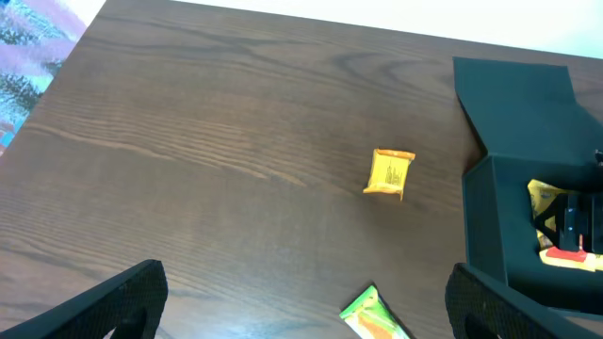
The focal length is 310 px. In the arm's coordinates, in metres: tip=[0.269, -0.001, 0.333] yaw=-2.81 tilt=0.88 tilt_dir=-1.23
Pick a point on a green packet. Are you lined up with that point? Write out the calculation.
Green packet: pixel (367, 315)
Going straight down, the gripper lands at: (304, 299)
Offset right in the picture ≈ 0.080 m
Offset up in the picture ≈ -0.018 m
Picture right, in the arm's axes = (cos(yaw), sin(yaw)) = (cos(-2.81), sin(-2.81)) = (-0.946, -0.326)
Picture up, in the arm's axes = (-sin(yaw), cos(yaw)) = (0.326, -0.946)
Move = offset right · picture right + offset up · picture up = 0.080 · (-0.946, -0.326) + (-0.018) · (0.326, -0.946) = (-0.082, -0.009) m
Goal = tip + move = (0.269, -0.001) + (-0.082, -0.009) = (0.187, -0.010) m
Distance to move = √((-0.082)² + (-0.009)²) = 0.082 m
Lined up (within 0.02 m)? 0.082 ≥ 0.02, so no
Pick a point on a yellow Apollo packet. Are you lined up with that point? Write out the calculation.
Yellow Apollo packet: pixel (390, 160)
Going straight down, the gripper lands at: (304, 299)
Offset right in the picture ≈ 0.126 m
Offset up in the picture ≈ 0.192 m
Picture right, in the arm's axes = (cos(yaw), sin(yaw)) = (cos(-2.81), sin(-2.81)) = (-0.946, -0.326)
Picture up, in the arm's axes = (-sin(yaw), cos(yaw)) = (0.326, -0.946)
Move = offset right · picture right + offset up · picture up = 0.126 · (-0.946, -0.326) + 0.192 · (0.326, -0.946) = (-0.057, -0.223) m
Goal = tip + move = (0.269, -0.001) + (-0.057, -0.223) = (0.212, -0.224) m
Distance to move = √((-0.057)² + (-0.223)²) = 0.230 m
Lined up (within 0.02 m)? 0.230 ≥ 0.02, so no
